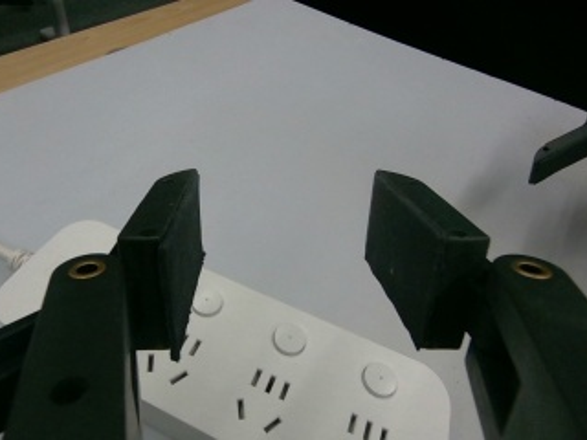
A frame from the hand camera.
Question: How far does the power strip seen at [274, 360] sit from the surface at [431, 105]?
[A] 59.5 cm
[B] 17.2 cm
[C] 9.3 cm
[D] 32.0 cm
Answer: D

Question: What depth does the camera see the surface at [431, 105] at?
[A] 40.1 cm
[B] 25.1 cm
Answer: A

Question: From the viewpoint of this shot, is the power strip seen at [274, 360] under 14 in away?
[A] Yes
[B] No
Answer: A

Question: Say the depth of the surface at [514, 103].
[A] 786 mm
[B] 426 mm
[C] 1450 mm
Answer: B

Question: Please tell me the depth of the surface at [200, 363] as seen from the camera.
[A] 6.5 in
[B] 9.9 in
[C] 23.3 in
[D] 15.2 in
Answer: A

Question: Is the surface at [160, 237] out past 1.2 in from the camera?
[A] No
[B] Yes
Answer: B

